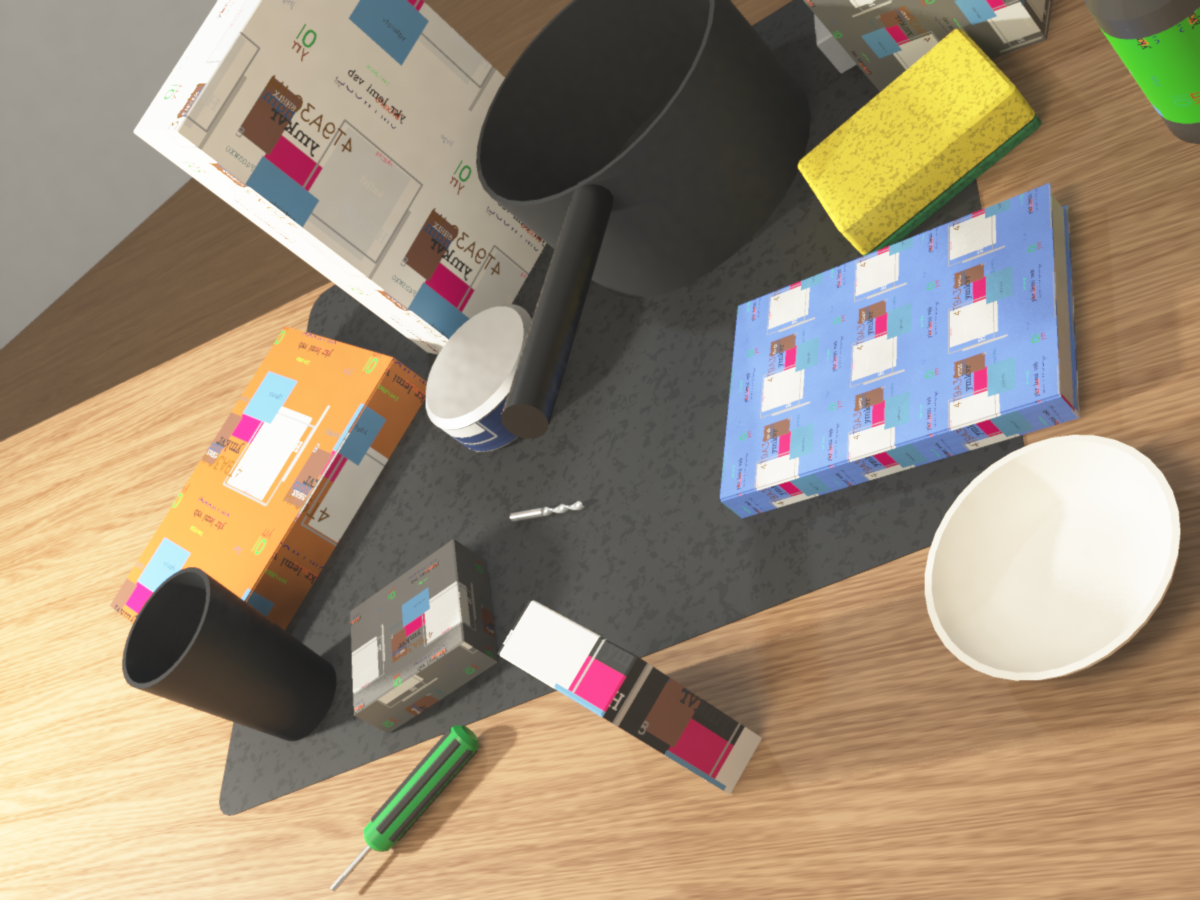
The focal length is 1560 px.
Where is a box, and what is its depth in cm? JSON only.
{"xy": [422, 637], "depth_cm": 82.2}
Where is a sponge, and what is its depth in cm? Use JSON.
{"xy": [918, 144], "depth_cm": 75.7}
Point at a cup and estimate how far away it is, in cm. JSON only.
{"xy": [226, 659], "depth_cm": 83.7}
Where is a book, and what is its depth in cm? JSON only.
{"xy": [283, 475], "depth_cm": 98.8}
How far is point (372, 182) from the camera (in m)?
0.906
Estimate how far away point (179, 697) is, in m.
0.841
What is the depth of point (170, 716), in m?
1.001
